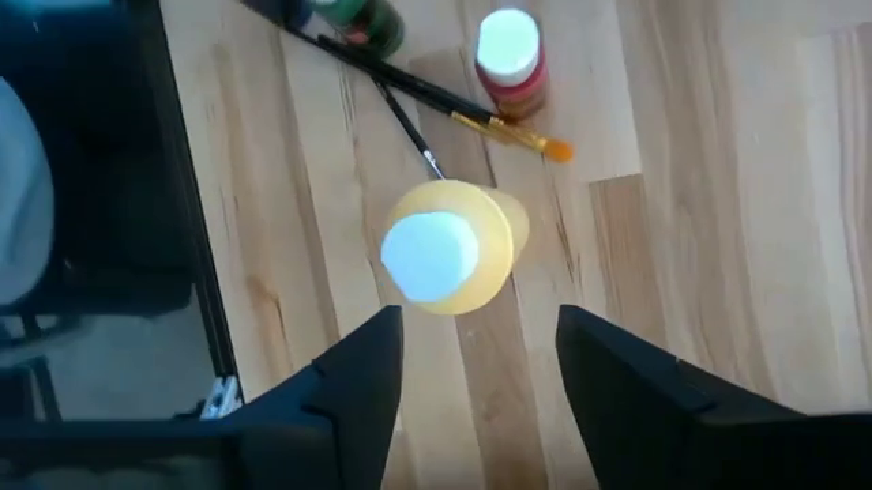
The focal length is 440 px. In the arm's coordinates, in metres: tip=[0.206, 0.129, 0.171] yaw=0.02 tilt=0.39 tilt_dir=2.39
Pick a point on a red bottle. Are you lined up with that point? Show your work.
Red bottle: at (511, 61)
Where the gripper would land: (544, 251)
Error right in the image ≈ -0.008 m
Error up in the image ≈ 0.089 m
Image right, in the arm's axes = (cos(yaw), sin(yaw)) = (cos(0.02), sin(0.02)) = (1.000, 0.020)
Image up, in the arm's axes = (-sin(yaw), cos(yaw)) = (-0.020, 1.000)
Move = error right × image right + error up × image up = -0.008 × (1.000, 0.020) + 0.089 × (-0.020, 1.000) = (-0.010, 0.089) m
New position = tip + move = (0.206, 0.129) + (-0.010, 0.089) = (0.196, 0.218) m
Length of the move = √((-0.010)² + 0.089²) = 0.090 m
Lined up (within 0.02 m)? 0.090 ≥ 0.02, so no
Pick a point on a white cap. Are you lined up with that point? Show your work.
White cap: at (450, 252)
Where the gripper would land: (544, 251)
Error right in the image ≈ -0.017 m
Error up in the image ≈ 0.014 m
Image right, in the arm's axes = (cos(yaw), sin(yaw)) = (cos(0.02), sin(0.02)) = (1.000, 0.020)
Image up, in the arm's axes = (-sin(yaw), cos(yaw)) = (-0.020, 1.000)
Move = error right × image right + error up × image up = -0.017 × (1.000, 0.020) + 0.014 × (-0.020, 1.000) = (-0.017, 0.014) m
New position = tip + move = (0.206, 0.129) + (-0.017, 0.014) = (0.189, 0.143) m
Length of the move = √((-0.017)² + 0.014²) = 0.022 m
Lined up (within 0.02 m)? 0.022 ≥ 0.02, so no
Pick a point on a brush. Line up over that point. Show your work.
Brush: at (450, 102)
Where the gripper would land: (544, 251)
Error right in the image ≈ -0.061 m
Error up in the image ≈ 0.095 m
Image right, in the arm's axes = (cos(yaw), sin(yaw)) = (cos(0.02), sin(0.02)) = (1.000, 0.020)
Image up, in the arm's axes = (-sin(yaw), cos(yaw)) = (-0.020, 1.000)
Move = error right × image right + error up × image up = -0.061 × (1.000, 0.020) + 0.095 × (-0.020, 1.000) = (-0.063, 0.094) m
New position = tip + move = (0.206, 0.129) + (-0.063, 0.094) = (0.143, 0.223) m
Length of the move = √((-0.063)² + 0.094²) = 0.113 m
Lined up to begin with (within 0.02 m)? 0.113 ≥ 0.02, so no
